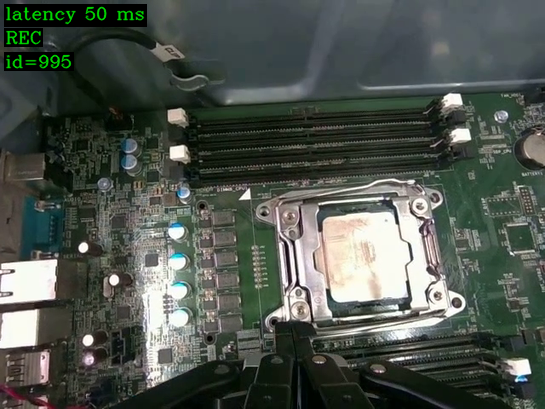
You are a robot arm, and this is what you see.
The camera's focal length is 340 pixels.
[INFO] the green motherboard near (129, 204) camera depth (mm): 175
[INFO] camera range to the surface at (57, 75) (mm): 148
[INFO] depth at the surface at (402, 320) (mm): 168
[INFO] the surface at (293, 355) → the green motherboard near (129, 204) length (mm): 112
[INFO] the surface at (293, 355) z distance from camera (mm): 123
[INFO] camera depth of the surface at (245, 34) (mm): 146
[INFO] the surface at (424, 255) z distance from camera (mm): 173
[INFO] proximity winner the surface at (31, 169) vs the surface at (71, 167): surface at (31, 169)
